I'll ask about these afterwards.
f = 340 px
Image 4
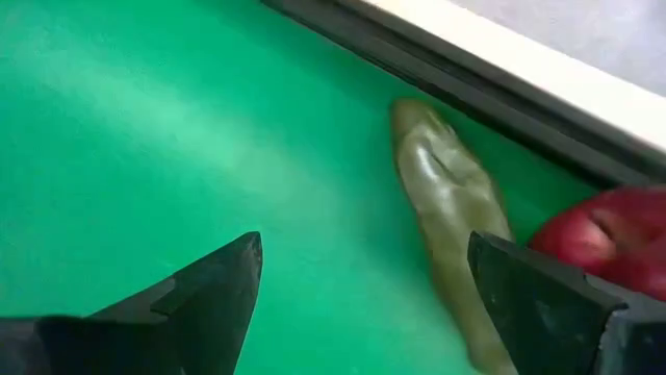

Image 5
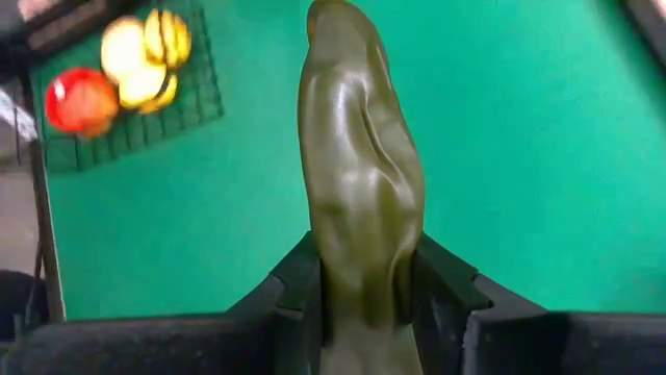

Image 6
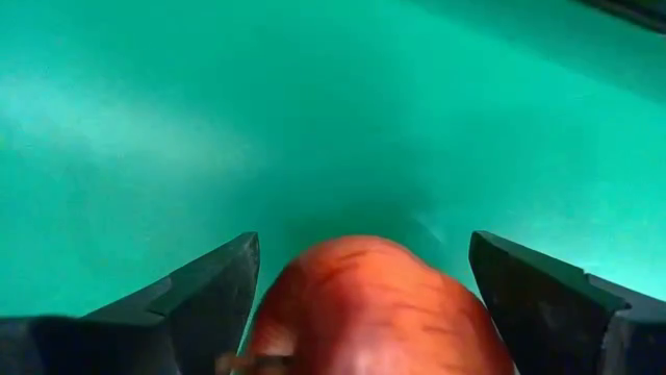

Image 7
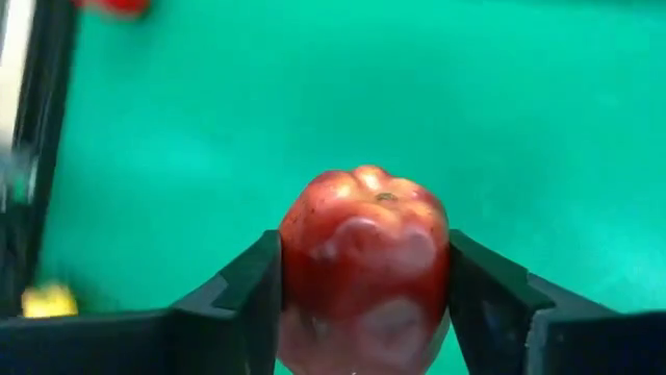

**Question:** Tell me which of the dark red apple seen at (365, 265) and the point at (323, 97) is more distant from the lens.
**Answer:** the point at (323, 97)

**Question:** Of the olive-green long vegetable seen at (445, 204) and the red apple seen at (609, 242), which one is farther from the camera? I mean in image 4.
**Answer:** the olive-green long vegetable

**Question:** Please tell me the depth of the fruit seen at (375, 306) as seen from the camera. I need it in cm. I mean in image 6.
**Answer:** 7.4 cm

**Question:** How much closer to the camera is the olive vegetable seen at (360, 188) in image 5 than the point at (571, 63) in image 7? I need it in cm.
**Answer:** 14.8 cm

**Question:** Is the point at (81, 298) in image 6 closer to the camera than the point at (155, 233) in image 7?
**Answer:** yep

